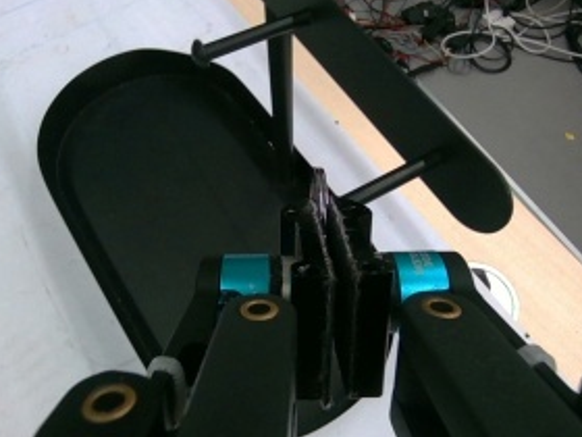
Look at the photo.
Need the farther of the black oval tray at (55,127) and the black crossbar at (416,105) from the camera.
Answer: black oval tray
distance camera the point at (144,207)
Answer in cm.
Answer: 31.6
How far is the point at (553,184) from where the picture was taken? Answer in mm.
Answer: 1205
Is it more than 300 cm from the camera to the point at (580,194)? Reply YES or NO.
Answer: NO.
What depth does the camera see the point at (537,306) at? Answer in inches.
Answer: 12.5
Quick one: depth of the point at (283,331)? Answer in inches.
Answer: 2.6
